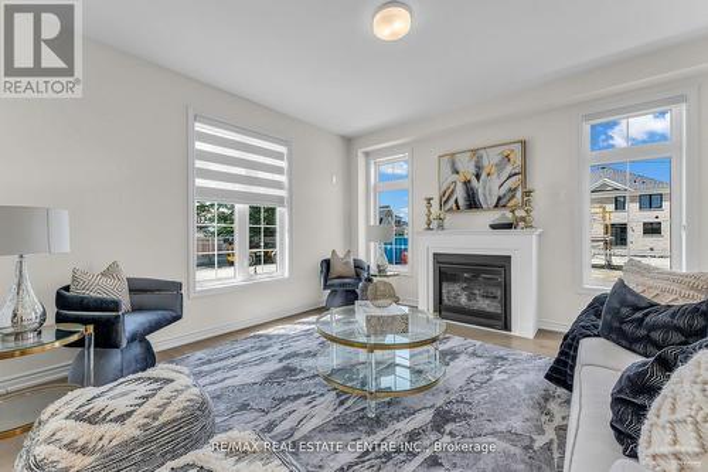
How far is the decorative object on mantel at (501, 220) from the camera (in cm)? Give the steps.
Endpoints: (488, 224), (514, 223)
True size ≈ 30.2 cm
Apparent size = √((514 − 488)² + (224 − 223)²) = 26 px
Focal length ≈ 320 px
Distance from the camera = focal length × true size / apparent size = 320 × 30.2 / 26 = 371.7 cm
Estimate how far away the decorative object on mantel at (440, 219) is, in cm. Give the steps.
Endpoints: (440, 210), (438, 230)
True size ≈ 27.5 cm
Apparent size = √((440 − 438)² + (230 − 210)²) = 20 px
Distance from the camera = focal length × true size / apparent size = 320 × 27.5 / 20 = 440.0 cm
